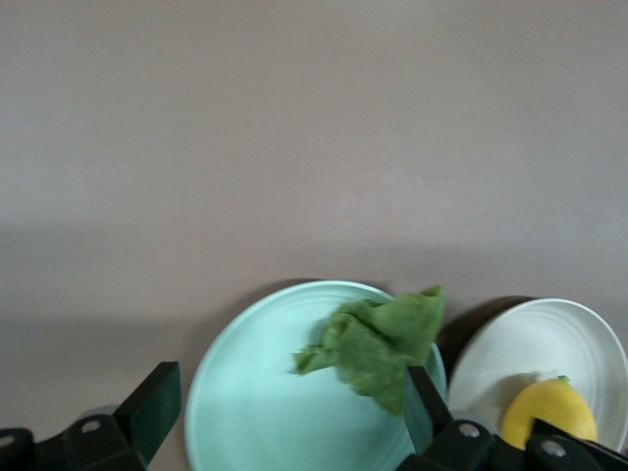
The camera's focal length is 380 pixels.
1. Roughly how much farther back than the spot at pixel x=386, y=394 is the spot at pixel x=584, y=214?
67 millimetres
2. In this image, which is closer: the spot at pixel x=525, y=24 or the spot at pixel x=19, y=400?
The spot at pixel x=19, y=400
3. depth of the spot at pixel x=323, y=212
303 millimetres
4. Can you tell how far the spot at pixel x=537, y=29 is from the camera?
345 millimetres
